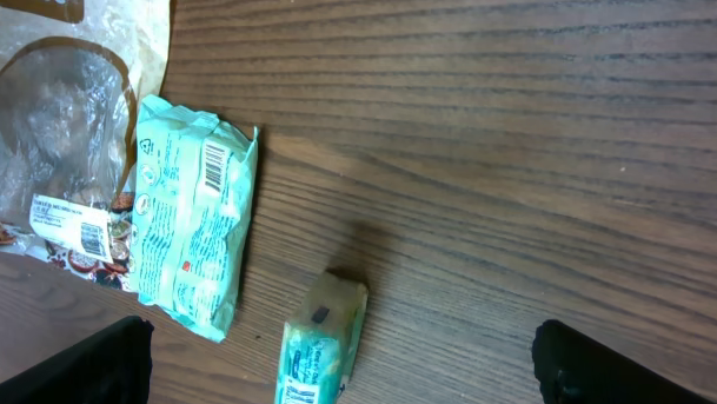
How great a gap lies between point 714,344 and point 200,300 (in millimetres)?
237

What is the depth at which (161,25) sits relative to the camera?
0.654 ft

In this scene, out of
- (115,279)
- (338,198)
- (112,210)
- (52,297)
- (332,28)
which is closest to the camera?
(332,28)

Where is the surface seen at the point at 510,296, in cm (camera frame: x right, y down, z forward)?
(7.0, 4.4, 17.8)

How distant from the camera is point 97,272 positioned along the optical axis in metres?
0.26

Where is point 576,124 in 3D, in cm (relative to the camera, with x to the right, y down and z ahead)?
(8.6, -3.1, 15.0)

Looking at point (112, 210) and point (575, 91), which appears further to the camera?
point (112, 210)

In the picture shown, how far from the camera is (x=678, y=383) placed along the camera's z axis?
0.533 feet

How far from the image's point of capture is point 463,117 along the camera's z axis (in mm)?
164

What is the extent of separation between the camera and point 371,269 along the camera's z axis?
0.657 ft

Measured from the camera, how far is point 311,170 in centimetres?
19.7

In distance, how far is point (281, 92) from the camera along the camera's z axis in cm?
19.1

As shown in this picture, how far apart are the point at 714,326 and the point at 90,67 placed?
32.0 centimetres

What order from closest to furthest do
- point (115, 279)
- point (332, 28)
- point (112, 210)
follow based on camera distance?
point (332, 28), point (112, 210), point (115, 279)

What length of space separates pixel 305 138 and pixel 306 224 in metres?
0.05

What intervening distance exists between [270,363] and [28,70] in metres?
0.22

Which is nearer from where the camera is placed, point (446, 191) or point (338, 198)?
point (446, 191)

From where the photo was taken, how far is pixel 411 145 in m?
0.17

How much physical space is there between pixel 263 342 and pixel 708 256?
0.23 metres

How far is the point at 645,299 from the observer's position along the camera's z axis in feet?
0.52

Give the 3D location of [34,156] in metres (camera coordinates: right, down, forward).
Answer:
(-0.195, -0.027, 0.223)

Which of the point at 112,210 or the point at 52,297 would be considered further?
the point at 52,297

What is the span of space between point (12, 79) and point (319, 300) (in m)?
0.21
